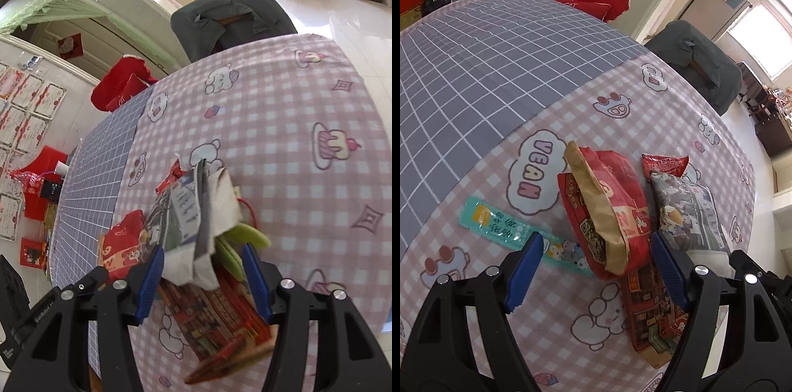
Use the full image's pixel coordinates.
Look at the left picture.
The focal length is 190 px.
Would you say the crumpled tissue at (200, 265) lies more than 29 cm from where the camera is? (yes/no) No.
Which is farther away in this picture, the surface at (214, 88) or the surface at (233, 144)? The surface at (214, 88).
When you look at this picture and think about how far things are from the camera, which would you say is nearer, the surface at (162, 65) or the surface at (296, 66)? The surface at (296, 66).
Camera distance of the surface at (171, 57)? 180.9 cm.
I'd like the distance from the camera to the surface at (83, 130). 113.5 cm.
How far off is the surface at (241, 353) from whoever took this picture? 11.3 cm.
